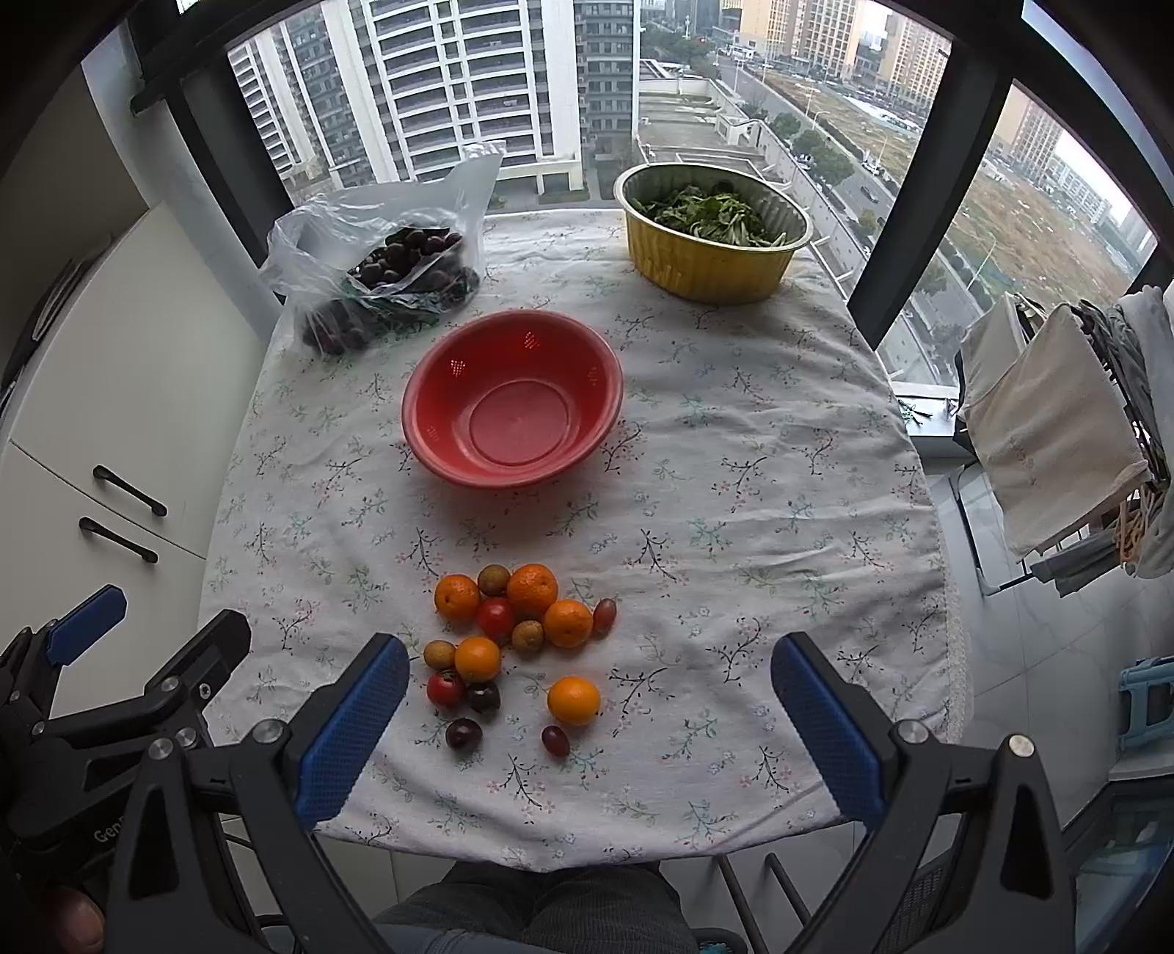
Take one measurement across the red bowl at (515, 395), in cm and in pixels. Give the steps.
Actual span ≈ 19.5 cm
Opposite edges: (406, 439), (616, 358)
Span in pixels = √((616 - 406)² + (439 - 358)²) = 225 px
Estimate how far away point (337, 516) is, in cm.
38.9
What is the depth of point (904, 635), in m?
0.331
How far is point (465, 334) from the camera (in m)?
0.403
